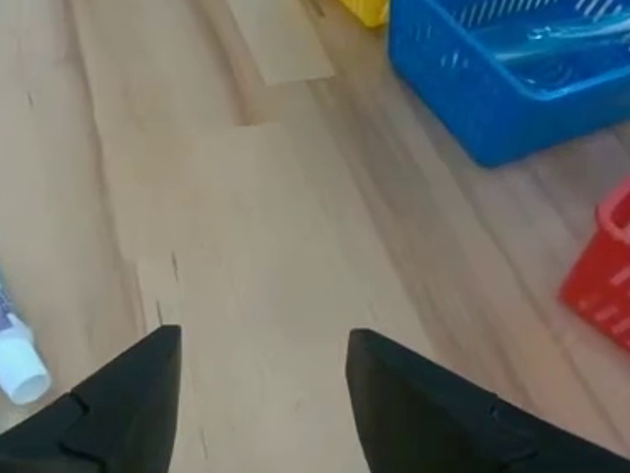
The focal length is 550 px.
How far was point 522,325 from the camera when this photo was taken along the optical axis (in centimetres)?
23.7

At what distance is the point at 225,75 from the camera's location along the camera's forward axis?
11.76 inches

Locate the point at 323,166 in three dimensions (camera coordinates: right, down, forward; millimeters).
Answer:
(3, -34, 271)

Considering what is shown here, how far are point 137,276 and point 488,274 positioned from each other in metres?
0.149

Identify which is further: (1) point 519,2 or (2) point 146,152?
(1) point 519,2

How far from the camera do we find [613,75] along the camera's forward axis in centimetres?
24.5

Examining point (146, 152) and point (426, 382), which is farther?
point (146, 152)

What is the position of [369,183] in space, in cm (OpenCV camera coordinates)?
(2.4, -2.5, 26.8)

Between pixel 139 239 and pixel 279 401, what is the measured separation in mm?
93

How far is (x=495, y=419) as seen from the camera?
0.071 m

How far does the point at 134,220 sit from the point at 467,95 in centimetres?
16.0

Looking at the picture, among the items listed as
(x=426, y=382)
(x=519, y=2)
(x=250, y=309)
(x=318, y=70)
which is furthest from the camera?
(x=519, y=2)

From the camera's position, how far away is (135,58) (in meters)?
0.298

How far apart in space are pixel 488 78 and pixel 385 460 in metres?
0.194

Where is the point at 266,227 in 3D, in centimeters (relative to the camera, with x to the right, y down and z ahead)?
(-2.3, -0.4, 24.6)

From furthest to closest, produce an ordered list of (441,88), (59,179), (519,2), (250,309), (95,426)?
(519,2) > (441,88) > (59,179) > (250,309) > (95,426)

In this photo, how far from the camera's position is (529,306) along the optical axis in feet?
0.795

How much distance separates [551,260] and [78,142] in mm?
225

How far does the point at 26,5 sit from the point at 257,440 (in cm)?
29.1

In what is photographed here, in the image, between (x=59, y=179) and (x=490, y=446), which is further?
(x=59, y=179)

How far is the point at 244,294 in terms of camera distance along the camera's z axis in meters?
0.225

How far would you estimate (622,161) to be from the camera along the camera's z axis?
298mm

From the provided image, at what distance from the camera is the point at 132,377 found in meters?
0.077
